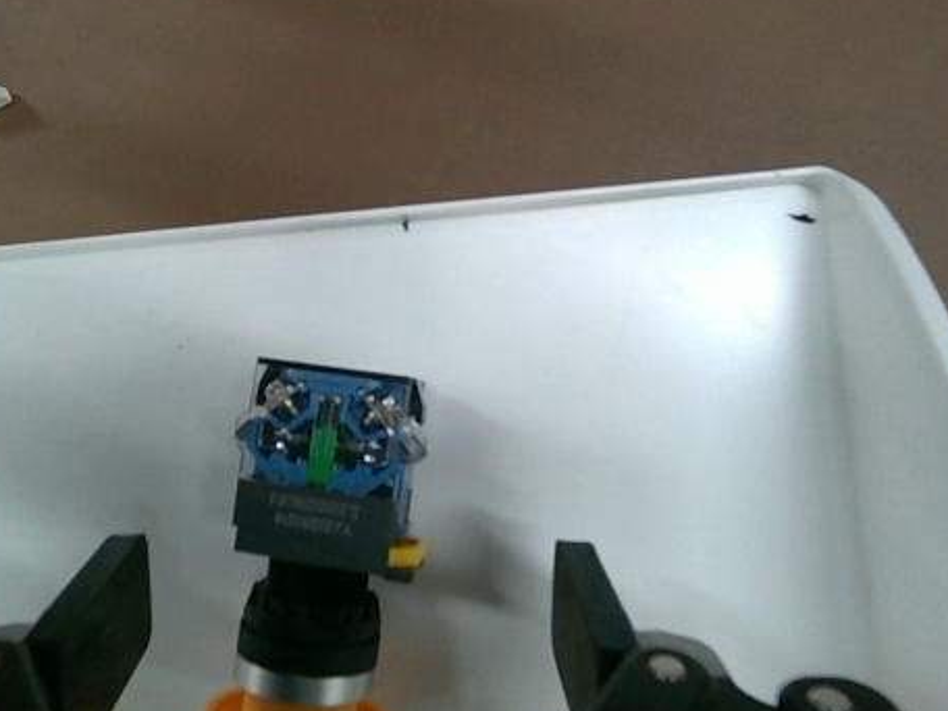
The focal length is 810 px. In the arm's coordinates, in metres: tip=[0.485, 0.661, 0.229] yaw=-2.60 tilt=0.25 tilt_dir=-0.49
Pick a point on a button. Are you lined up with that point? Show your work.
Button: pixel (323, 531)
Spot straight below the gripper: (357, 566)
Error right in the image ≈ -0.006 m
Error up in the image ≈ 0.007 m
Image right, in the arm's axes = (cos(yaw), sin(yaw)) = (cos(-2.60), sin(-2.60)) = (-0.857, -0.516)
Image up, in the arm's axes = (-sin(yaw), cos(yaw)) = (0.516, -0.857)
Move = error right × image right + error up × image up = -0.006 × (-0.857, -0.516) + 0.007 × (0.516, -0.857) = (0.009, -0.003) m
Goal = tip + move = (0.485, 0.661) + (0.009, -0.003) = (0.494, 0.658) m
Distance to move = √(0.009² + (-0.003)²) = 0.009 m
Lined up (within 0.02 m)? 0.009 < 0.02, so yes
